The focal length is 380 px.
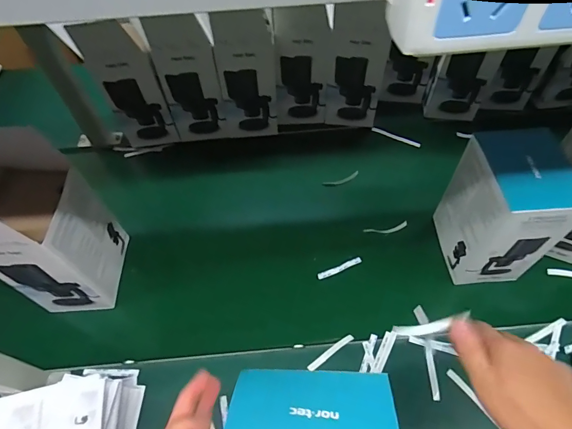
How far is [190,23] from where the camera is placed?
0.67 metres

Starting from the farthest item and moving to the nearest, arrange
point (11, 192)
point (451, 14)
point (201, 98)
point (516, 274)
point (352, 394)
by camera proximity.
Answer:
point (201, 98), point (516, 274), point (11, 192), point (352, 394), point (451, 14)

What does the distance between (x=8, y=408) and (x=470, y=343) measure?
61.6 cm

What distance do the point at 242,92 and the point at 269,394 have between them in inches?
24.42

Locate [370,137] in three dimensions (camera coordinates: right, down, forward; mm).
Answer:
(203, -185, 902)

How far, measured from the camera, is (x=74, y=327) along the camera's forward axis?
33.86 inches

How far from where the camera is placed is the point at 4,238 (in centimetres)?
47.2

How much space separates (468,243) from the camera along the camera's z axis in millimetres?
611

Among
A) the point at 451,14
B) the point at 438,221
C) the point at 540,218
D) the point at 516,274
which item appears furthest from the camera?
the point at 438,221

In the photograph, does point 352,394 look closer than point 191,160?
Yes

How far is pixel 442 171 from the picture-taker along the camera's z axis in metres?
0.81

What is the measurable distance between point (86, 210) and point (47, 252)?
104 mm

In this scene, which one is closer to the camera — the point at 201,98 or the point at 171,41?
the point at 171,41

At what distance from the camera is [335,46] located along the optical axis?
0.74m

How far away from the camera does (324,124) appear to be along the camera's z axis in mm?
902

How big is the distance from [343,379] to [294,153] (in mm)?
612

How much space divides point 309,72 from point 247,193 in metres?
0.31

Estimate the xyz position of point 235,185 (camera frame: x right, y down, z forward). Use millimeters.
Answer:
(-121, -70, 922)

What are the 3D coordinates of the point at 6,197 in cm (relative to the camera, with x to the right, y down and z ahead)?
(-41.3, -2.6, 57.2)

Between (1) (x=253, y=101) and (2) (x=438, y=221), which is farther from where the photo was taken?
(1) (x=253, y=101)

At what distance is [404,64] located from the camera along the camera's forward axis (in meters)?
0.86

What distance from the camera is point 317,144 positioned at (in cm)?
90.1

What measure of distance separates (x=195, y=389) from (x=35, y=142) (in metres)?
0.40
